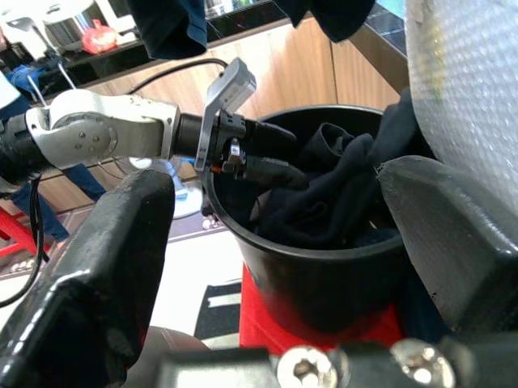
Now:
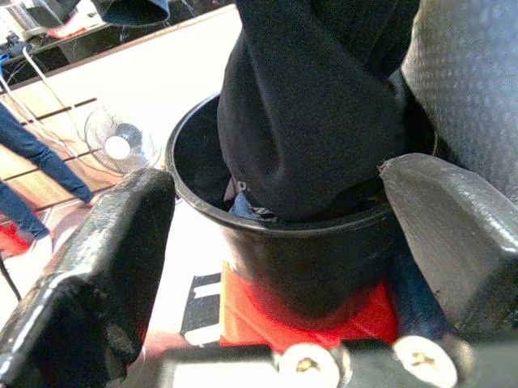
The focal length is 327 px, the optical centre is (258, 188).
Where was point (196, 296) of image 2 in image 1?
[210, 305]
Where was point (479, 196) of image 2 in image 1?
on the gripper
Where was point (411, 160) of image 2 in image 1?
on the gripper
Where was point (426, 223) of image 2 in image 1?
on the gripper
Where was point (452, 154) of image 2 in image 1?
hidden
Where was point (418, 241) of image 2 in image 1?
on the gripper
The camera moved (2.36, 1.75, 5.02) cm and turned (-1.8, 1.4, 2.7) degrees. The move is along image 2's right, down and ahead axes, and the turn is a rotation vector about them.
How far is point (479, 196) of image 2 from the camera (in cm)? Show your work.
Match in image 1: it moves with the camera, so can't triangulate
Depth ≈ 6.6 cm
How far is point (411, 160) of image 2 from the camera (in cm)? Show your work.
Match in image 1: it moves with the camera, so can't triangulate
Depth ≈ 8.9 cm
